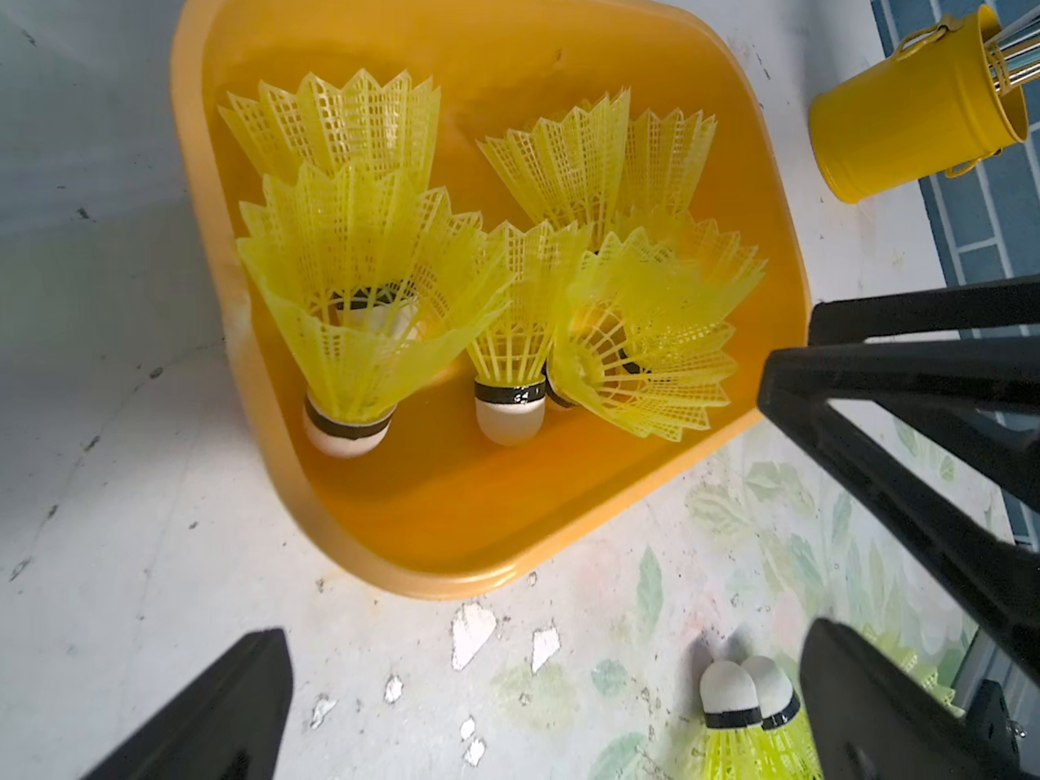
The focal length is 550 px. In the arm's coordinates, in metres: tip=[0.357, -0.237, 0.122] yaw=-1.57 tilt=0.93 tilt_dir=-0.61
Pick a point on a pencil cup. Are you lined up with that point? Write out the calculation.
Pencil cup: pixel (907, 132)
Spot straight below the gripper: (428, 593)
Error right in the picture ≈ 0.365 m
Error up in the picture ≈ 0.250 m
Picture right, in the arm's axes = (cos(yaw), sin(yaw)) = (cos(-1.57), sin(-1.57)) = (0.001, -1.000)
Picture up, in the arm's axes = (-sin(yaw), cos(yaw)) = (1.000, 0.001)
Move = error right · picture right + error up · picture up = 0.365 · (0.001, -1.000) + 0.250 · (1.000, 0.001) = (0.250, -0.365) m
Goal = tip + move = (0.357, -0.237) + (0.250, -0.365) = (0.607, -0.602) m
Length of the move = √(0.250² + (-0.365)²) = 0.442 m
Lined up (within 0.02 m)? 0.442 ≥ 0.02, so no
